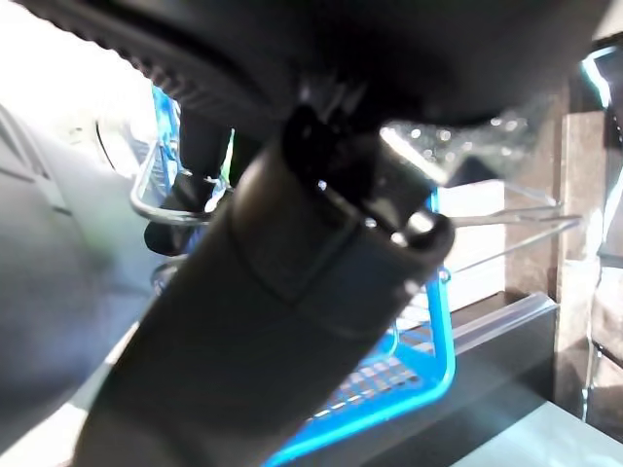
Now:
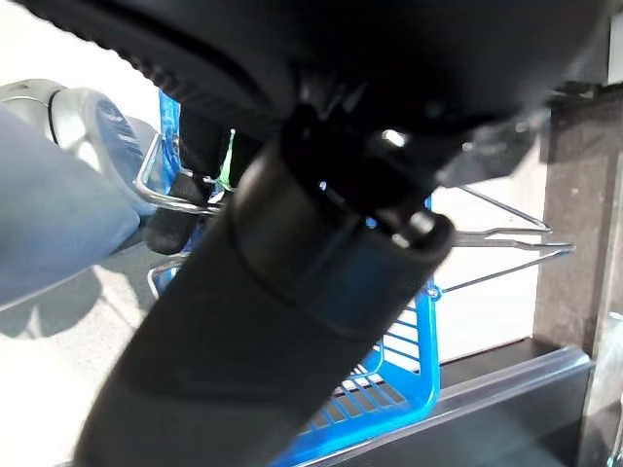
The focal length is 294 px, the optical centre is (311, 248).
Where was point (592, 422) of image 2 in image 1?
[563, 357]
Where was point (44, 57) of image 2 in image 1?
[38, 79]
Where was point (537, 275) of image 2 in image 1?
[504, 238]
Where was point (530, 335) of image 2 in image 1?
[502, 289]
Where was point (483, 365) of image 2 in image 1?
[463, 318]
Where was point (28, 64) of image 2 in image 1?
[24, 87]
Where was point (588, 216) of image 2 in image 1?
[542, 176]
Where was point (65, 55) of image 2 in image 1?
[58, 76]
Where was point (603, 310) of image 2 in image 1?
[561, 259]
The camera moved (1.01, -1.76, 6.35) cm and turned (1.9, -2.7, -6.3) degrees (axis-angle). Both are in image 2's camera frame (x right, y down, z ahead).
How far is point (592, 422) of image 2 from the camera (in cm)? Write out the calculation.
Same point in image 1: (563, 357)
Lens distortion: too large to triangulate
Depth ≈ 69.2 cm
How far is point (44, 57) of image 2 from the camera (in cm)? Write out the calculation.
Same point in image 1: (38, 79)
Lens distortion: small
Without the rotation = (38, 79) rotated by (-1.9, 2.7, 6.3) degrees = (86, 72)
Shift in x = 86 - 44 = 42 px
Pixels from centre = 86 - 311 = -225 px
Depth = (focal length · move right - pixels from centre · move ahead) / shift = (294 · 1.01 - (-225) · 6.35) / 42 = (296.94 - (-1428.75)) / 42 = 1725.69 / 42 = 41.1 cm
